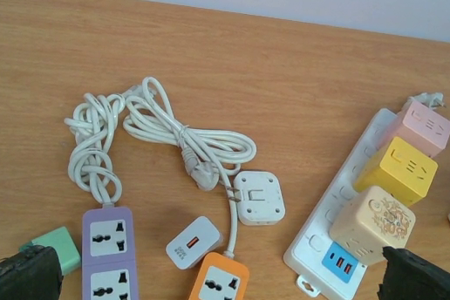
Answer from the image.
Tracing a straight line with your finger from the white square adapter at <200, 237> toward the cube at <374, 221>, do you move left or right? Right.
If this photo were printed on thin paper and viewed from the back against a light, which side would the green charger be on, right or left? Right.
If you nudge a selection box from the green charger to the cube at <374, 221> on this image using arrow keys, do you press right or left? Right.
